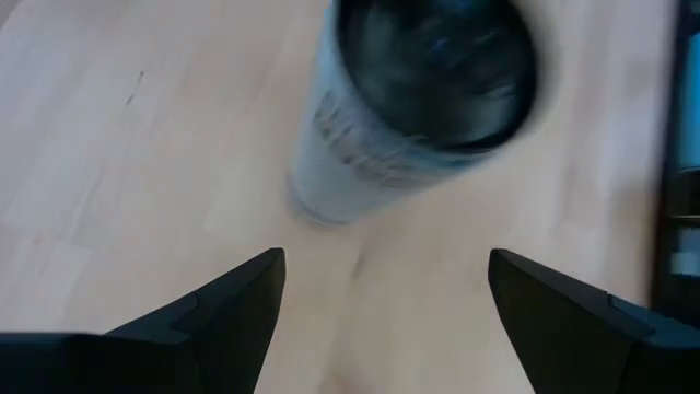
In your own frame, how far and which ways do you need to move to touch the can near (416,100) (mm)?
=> 6 mm to the right, 49 mm up, 4 mm back.
